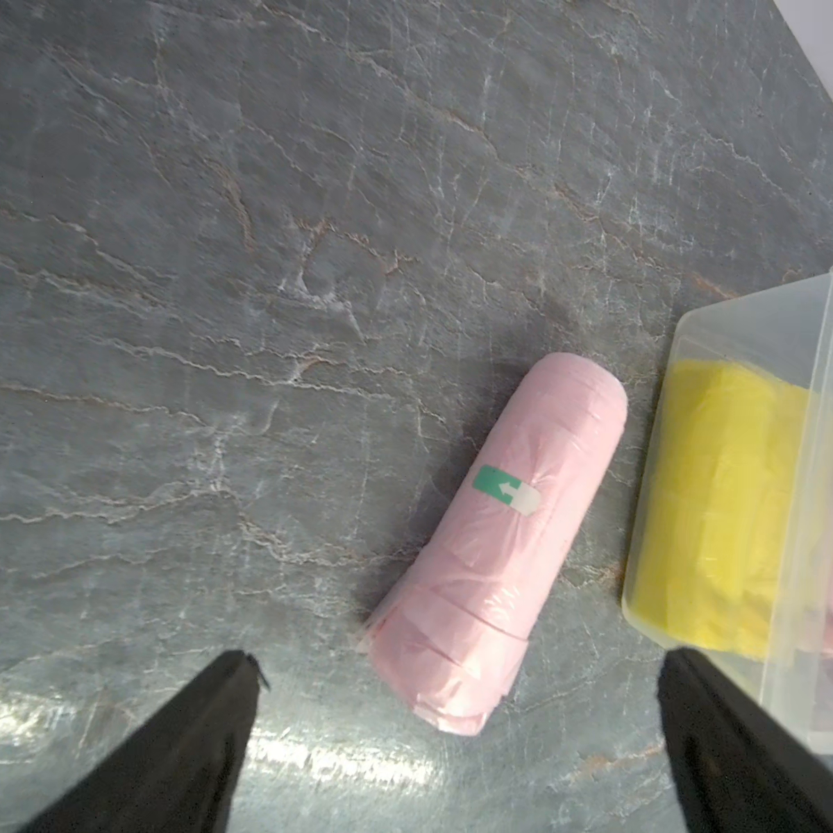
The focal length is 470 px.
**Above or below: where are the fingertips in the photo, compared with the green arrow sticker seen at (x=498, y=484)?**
below

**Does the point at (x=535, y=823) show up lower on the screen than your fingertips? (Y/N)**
Y

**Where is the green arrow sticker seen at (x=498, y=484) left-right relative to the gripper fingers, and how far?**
1.9 cm right

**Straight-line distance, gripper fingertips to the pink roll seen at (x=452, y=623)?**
roughly 7.0 cm

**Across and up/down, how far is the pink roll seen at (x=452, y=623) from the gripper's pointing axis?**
0.1 cm right, 4.7 cm down

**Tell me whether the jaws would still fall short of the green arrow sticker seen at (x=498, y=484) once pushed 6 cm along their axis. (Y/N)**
Y

